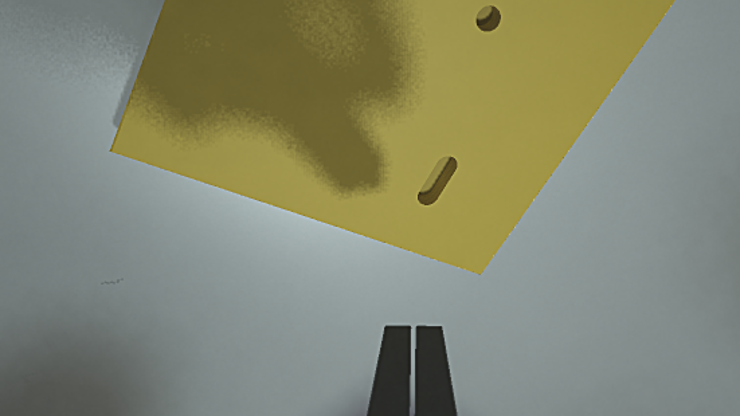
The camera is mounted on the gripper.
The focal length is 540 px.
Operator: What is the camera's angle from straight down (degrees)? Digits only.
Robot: 34
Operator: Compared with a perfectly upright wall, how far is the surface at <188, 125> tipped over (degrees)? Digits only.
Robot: 90
